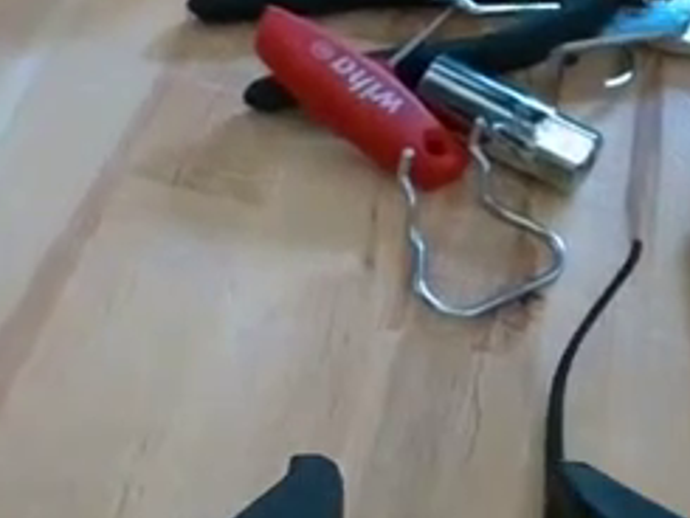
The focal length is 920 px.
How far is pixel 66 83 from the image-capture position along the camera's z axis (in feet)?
1.009

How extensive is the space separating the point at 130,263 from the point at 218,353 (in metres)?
0.040

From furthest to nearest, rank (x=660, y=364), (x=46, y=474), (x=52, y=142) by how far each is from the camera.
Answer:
(x=52, y=142) > (x=660, y=364) > (x=46, y=474)

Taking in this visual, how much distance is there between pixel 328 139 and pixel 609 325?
106 millimetres

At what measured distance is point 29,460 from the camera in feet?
0.736

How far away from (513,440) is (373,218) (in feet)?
0.268

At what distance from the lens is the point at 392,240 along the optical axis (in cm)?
27.3

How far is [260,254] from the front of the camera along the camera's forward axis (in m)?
0.268

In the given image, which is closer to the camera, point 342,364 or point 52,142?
point 342,364

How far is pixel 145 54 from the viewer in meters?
0.317

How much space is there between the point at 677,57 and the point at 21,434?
0.253 meters

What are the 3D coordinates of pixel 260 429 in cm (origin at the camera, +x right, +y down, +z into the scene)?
(-2.2, 4.4, 23.3)

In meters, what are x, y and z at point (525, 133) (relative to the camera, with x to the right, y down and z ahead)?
(0.055, -0.037, 0.281)

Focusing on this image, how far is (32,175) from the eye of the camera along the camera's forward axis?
28.2 centimetres

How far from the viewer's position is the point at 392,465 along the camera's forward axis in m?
0.228

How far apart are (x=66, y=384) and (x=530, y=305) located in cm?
13.0

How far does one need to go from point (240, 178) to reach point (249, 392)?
75 millimetres

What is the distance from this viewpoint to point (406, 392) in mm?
242

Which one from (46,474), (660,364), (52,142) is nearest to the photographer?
(46,474)

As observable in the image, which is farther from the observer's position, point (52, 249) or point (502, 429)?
point (52, 249)

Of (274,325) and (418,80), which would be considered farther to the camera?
(418,80)

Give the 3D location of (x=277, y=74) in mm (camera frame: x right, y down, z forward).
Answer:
(-21, -57, 291)

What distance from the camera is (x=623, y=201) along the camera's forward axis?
0.941ft
